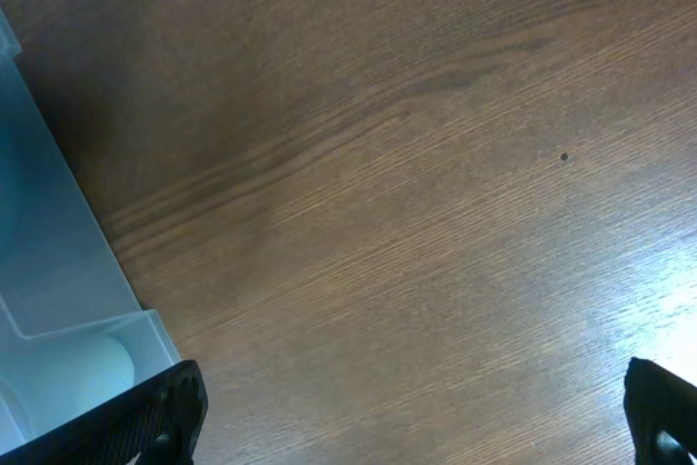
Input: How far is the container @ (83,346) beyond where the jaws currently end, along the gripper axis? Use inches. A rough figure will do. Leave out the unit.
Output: 5
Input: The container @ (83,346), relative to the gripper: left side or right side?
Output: left
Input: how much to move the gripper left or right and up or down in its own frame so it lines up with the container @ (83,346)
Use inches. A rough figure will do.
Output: 8 to the left, 4 down
